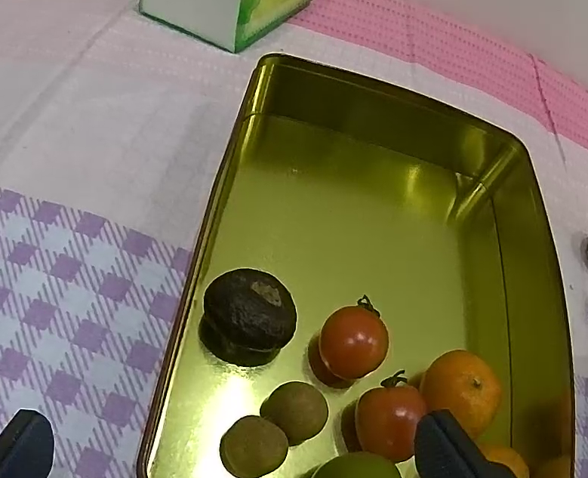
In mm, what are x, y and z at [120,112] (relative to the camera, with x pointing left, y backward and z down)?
(103, -264, -79)

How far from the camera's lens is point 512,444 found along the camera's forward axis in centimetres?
20.4

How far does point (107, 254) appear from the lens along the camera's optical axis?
20.9 centimetres

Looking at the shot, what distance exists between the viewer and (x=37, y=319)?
182 millimetres

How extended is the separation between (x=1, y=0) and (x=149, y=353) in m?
0.358

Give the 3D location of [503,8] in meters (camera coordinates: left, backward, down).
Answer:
(-0.240, -0.439, -0.259)

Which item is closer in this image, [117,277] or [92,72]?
[117,277]

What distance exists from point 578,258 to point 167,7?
354mm

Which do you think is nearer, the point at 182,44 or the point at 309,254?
the point at 309,254

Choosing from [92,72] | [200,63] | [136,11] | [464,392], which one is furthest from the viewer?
[136,11]

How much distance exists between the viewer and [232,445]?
0.164 m

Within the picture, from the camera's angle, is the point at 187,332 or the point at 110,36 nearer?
the point at 187,332

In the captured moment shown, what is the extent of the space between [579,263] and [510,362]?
0.119 metres

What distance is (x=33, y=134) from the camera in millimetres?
240

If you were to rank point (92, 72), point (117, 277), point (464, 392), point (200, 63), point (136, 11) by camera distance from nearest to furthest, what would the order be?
point (464, 392)
point (117, 277)
point (92, 72)
point (200, 63)
point (136, 11)

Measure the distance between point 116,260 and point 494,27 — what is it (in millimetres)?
475

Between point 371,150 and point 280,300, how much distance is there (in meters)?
0.138

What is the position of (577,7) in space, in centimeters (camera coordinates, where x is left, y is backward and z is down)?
(-32.3, -40.5, -26.4)

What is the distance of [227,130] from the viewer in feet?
0.900

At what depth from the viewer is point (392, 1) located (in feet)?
1.453

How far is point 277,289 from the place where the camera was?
0.647 ft

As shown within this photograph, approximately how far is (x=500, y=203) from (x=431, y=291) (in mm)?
90

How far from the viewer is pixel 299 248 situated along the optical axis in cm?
23.6
